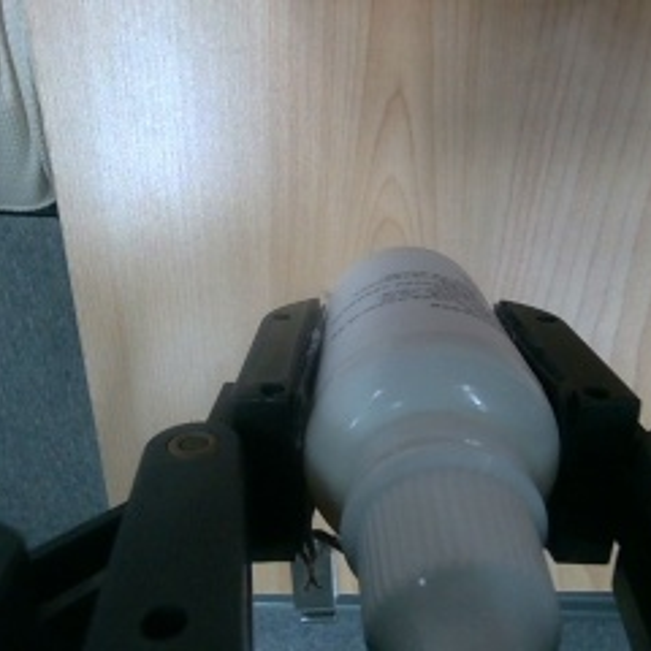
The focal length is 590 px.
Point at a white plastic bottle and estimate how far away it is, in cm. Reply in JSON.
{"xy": [432, 429], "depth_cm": 6.8}
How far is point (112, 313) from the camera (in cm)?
24.0
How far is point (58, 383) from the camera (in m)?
0.911
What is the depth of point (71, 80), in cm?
20.4
